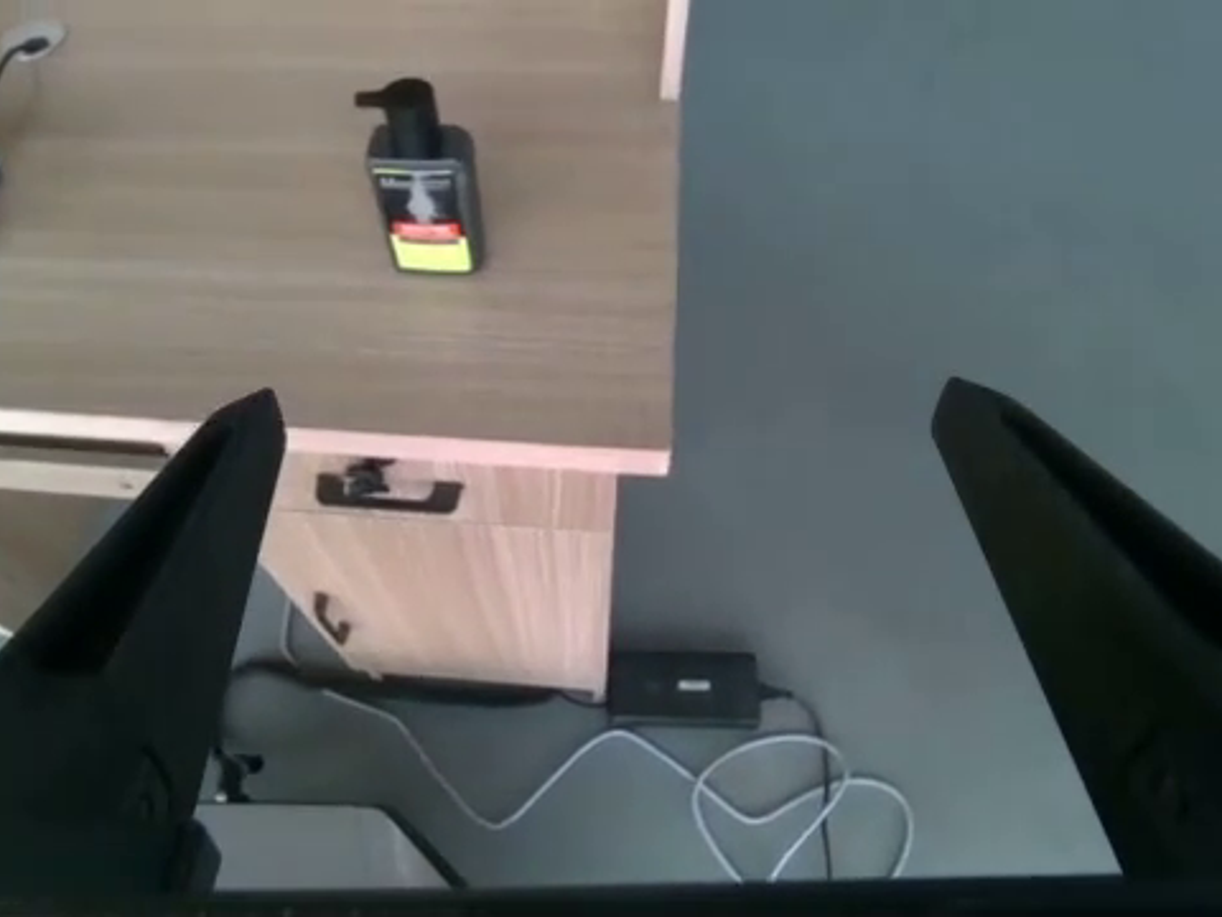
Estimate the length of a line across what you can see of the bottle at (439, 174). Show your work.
True span ≈ 6.5 cm
Edges: (373, 187), (476, 168)
Span in pixels = √((476 - 373)² + (187 - 168)²) = 105 px
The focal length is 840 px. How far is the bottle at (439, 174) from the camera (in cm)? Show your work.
Depth = focal length × true span / span in pixels = 840 × 6.5 / 105 = 52.0 cm
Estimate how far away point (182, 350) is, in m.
0.561
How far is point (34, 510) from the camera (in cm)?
117.2
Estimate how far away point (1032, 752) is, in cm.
109.5
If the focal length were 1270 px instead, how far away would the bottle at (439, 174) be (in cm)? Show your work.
Depth = focal length × true span / span in pixels = 1270 × 6.5 / 105 = 78.6 cm
